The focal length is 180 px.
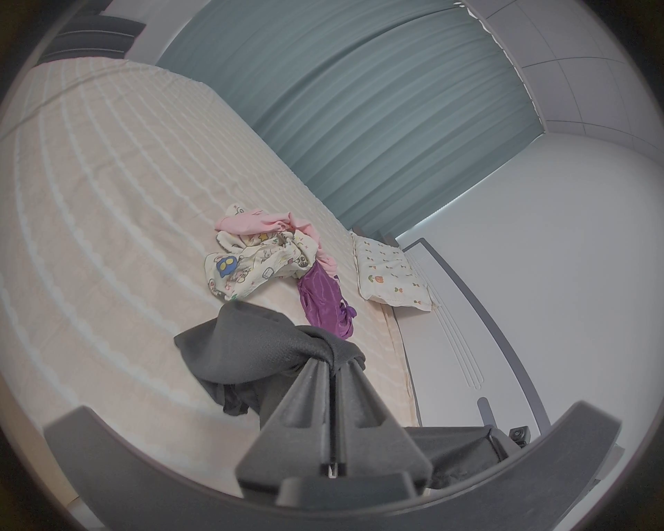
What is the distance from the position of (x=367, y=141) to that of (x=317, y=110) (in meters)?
0.487

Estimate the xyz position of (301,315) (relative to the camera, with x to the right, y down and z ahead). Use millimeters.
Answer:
(-74, 124, 436)

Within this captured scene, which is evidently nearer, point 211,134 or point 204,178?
point 204,178

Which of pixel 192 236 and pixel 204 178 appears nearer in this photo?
pixel 192 236

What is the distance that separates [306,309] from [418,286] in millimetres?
710

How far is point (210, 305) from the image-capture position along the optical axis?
10.17 inches

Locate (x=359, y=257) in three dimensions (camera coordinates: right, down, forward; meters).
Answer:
(0.171, -0.050, 1.082)

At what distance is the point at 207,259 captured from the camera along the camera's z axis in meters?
0.292

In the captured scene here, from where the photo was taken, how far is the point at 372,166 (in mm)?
1393

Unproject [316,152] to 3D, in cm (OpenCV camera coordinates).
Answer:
(-12.0, -95.4, 135.8)

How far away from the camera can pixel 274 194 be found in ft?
2.265

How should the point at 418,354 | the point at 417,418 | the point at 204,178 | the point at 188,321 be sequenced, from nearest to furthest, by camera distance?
the point at 188,321 < the point at 204,178 < the point at 417,418 < the point at 418,354

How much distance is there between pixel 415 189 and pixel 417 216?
0.264 m

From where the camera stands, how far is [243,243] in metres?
0.360

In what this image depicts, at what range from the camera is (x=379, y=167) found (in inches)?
54.95

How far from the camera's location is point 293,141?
131.4cm

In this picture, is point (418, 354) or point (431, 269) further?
point (431, 269)

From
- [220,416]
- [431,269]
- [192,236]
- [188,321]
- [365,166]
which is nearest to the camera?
[220,416]

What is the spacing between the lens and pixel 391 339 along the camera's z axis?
801 millimetres

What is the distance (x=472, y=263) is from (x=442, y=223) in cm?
57.7

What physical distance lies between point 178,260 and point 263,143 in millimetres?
1113

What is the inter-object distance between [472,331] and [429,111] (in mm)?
1652

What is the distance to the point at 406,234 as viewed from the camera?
1.617 metres
